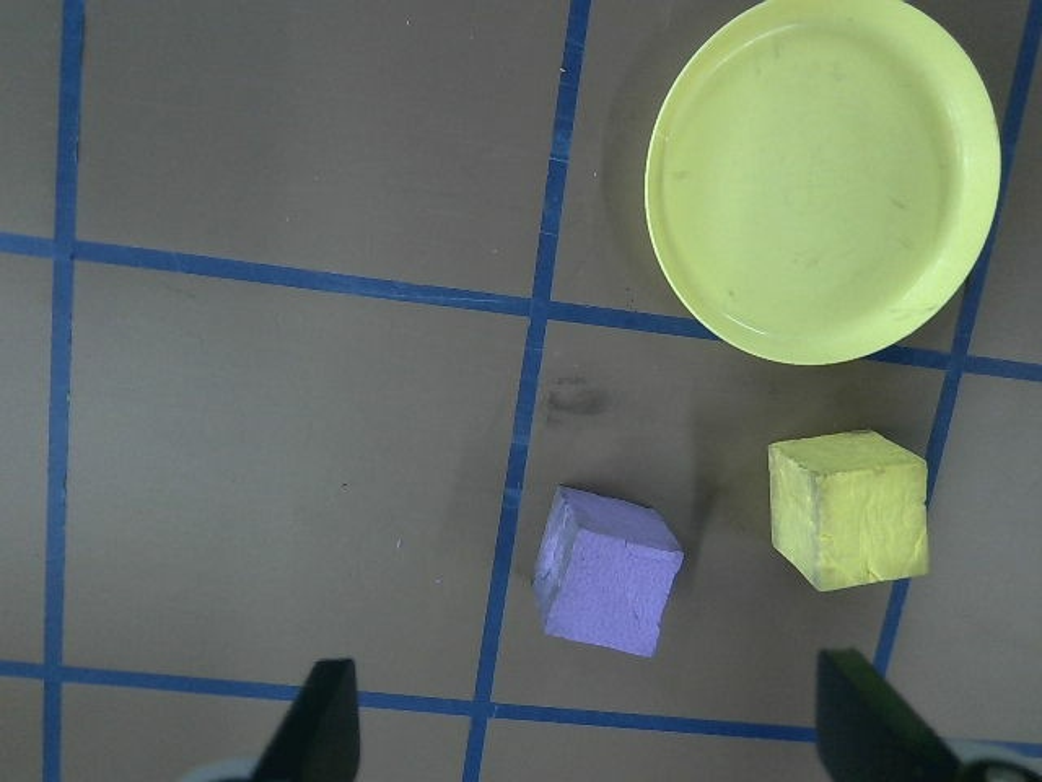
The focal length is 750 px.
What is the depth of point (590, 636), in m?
0.373
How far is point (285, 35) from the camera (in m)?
0.365
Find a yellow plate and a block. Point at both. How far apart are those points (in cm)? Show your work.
Yellow plate: at (823, 178), depth ≈ 39.4 cm
Block: at (849, 492), depth ≈ 36.9 cm
Offset across the image ≈ 16.1 cm
Depth offset = 39.4 - 36.9 = 2.5 cm
Total distance = √(offset across the image² + depth offset²) = √(16.1² + 2.5²) = 16.3 cm
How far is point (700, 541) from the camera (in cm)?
43.2
